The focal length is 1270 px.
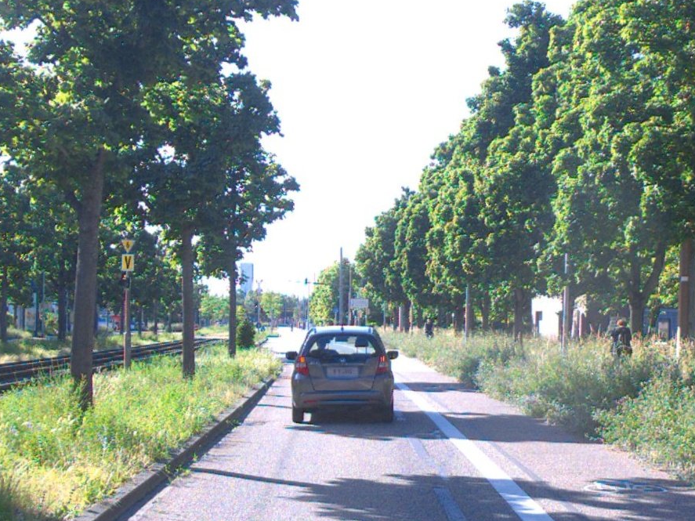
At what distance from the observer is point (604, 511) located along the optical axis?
1054 cm

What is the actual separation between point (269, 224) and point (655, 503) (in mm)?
29864

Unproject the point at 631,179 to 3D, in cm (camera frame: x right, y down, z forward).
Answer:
(621, -170, 2754)

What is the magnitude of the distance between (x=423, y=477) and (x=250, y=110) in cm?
1321

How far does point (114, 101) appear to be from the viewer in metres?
14.7

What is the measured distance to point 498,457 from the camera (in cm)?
1502

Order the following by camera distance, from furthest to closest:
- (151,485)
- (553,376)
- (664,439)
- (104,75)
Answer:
(553,376)
(104,75)
(664,439)
(151,485)

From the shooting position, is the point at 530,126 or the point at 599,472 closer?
the point at 599,472

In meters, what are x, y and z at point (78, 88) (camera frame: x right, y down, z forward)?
(-2.84, -1.72, 13.62)

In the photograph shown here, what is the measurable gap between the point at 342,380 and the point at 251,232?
2017 cm

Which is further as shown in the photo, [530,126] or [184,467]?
[530,126]

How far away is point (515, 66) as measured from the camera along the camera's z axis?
50.9 metres

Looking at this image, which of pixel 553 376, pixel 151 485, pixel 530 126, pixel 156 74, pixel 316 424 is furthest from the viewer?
pixel 530 126

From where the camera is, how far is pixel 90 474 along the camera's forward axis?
36.3 ft

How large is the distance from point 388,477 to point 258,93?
44.3ft

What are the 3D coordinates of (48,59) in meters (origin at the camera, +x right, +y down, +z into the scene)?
(-3.49, -2.23, 15.07)

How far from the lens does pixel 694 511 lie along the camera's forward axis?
416 inches

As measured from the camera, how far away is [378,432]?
18.9 meters

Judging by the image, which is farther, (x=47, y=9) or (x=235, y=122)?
(x=235, y=122)

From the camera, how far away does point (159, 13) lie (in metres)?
14.4

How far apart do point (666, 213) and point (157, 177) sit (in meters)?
10.7

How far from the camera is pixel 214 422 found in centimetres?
1852

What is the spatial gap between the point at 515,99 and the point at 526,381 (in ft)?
86.2
